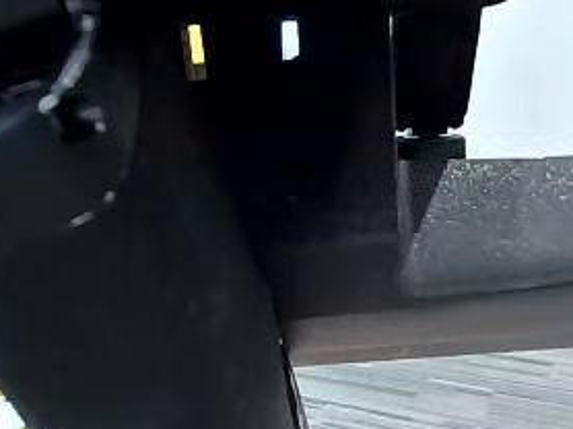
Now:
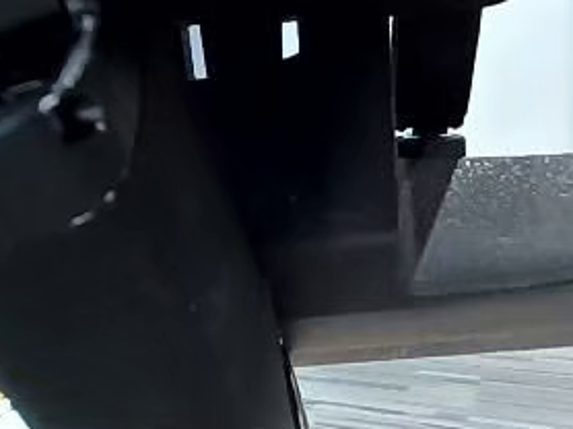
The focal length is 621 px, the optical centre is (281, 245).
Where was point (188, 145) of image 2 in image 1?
on the gripper
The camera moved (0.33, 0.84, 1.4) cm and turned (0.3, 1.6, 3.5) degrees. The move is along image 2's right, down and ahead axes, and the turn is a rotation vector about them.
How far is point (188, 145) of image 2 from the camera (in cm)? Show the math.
Same point in image 1: it moves with the camera, so can't triangulate
Depth ≈ 6.4 cm
